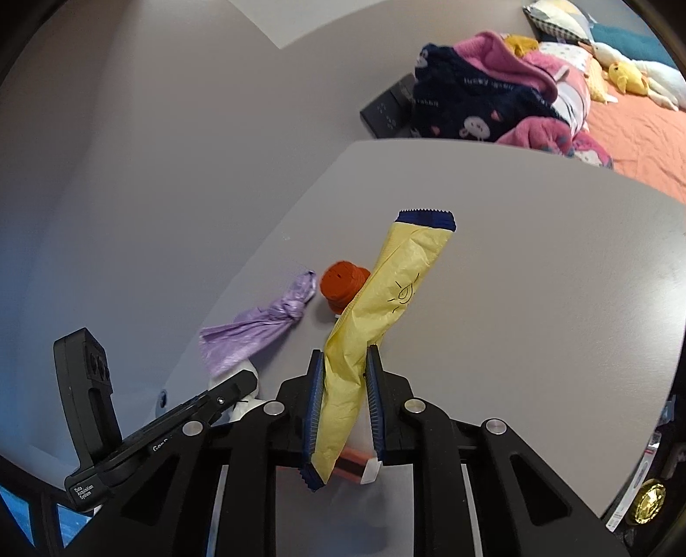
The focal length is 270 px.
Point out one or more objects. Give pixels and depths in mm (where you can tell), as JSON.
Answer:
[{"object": "long yellow wrapper", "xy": [380, 315], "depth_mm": 117}, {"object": "black box", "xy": [388, 110], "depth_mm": 438}, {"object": "orange bed", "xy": [641, 136]}]

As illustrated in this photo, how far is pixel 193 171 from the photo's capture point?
0.31 meters

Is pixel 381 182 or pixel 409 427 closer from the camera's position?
pixel 409 427

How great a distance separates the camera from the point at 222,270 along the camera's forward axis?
39.6 centimetres

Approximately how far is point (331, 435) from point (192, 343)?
381 mm

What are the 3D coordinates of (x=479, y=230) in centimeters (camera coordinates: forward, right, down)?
(19.9, 11.3, -4.1)

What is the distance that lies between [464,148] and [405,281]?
0.24m

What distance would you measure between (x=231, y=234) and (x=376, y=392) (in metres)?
0.37

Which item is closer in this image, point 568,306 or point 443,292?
point 568,306

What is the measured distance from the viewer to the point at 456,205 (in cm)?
22.8

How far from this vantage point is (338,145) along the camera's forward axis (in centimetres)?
42.6

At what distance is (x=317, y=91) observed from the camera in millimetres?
362

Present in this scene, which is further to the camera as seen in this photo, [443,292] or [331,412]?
[443,292]

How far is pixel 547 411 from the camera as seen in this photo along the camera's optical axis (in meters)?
0.10

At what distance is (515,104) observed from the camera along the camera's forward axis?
0.27 meters

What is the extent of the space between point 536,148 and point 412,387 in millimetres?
322

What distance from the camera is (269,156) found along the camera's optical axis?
369 millimetres

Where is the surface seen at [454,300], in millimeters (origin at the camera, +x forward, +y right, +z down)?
(182, 81, 15)
